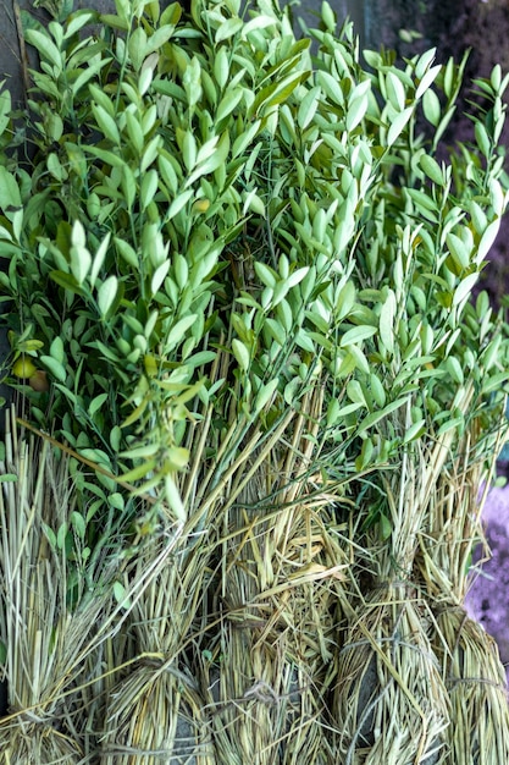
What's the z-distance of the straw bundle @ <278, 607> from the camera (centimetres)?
120.7
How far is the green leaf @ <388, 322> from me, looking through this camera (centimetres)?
117.6
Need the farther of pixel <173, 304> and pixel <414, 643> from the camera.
pixel <414, 643>
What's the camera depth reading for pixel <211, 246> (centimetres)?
110.6
